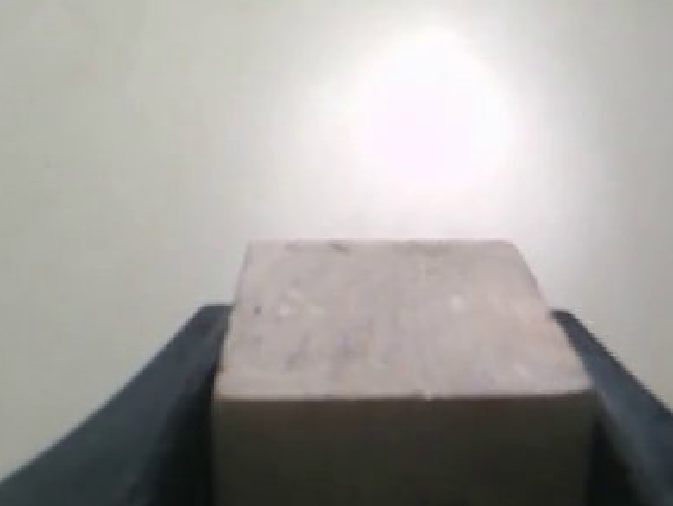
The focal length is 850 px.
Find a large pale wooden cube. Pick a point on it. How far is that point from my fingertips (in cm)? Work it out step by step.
Where the fingertips would meet: pixel (396, 369), depth ~ 12.0 cm
Large pale wooden cube: pixel (406, 404), depth ~ 8.7 cm
Forward = object depth - fingertip depth = 8.7 - 12.0 = -3.3 cm
Right of the fingertips ~ 0.1 cm
Down from the fingertips ~ -0.5 cm
Total distance = sqrt(forward**2 + right**2 + down**2) = sqrt((-3.3)**2 + 0.1**2 + (-0.5)**2) = 3.3 cm
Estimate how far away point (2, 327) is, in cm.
45.2
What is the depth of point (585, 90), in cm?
67.6
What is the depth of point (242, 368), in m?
0.091
